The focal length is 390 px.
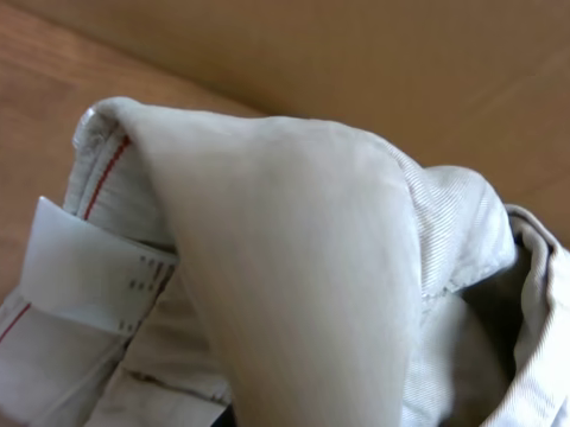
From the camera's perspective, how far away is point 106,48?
0.315 metres

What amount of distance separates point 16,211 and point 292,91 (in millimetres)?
214

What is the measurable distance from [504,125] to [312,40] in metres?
0.176

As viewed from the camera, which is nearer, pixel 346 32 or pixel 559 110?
pixel 346 32

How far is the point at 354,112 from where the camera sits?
1.087ft

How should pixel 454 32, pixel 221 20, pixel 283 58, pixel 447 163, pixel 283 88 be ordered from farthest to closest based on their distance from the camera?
pixel 447 163 → pixel 283 88 → pixel 283 58 → pixel 221 20 → pixel 454 32

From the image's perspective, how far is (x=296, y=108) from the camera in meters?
0.339

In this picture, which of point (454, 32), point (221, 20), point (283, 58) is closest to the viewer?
point (454, 32)

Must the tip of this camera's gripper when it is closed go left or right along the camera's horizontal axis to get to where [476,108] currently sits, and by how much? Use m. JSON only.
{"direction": "right", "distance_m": 0.151}

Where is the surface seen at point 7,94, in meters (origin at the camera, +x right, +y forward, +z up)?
(-0.189, 0.273, 0.081)

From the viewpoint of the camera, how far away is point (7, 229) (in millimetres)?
242

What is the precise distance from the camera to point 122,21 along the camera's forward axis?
0.959 feet

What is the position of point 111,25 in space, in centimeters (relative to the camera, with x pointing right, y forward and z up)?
(-13.0, 29.6, 14.1)

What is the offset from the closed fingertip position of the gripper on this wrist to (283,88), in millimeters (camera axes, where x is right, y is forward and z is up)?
(-6, 225, 138)

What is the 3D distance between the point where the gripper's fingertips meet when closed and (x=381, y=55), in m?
0.242

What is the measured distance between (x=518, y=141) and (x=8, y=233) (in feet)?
1.279

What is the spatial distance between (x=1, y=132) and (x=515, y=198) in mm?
460

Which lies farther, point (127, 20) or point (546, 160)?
point (546, 160)

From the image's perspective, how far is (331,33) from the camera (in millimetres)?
267

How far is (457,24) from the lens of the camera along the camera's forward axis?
0.798ft

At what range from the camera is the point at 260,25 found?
272 mm

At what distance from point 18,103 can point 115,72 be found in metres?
0.071

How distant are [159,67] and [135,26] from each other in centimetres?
3.7

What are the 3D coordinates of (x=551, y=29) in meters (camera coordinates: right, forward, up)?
(0.170, 0.234, 0.118)

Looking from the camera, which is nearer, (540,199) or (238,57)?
(238,57)

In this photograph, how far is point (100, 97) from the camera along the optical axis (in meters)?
0.297
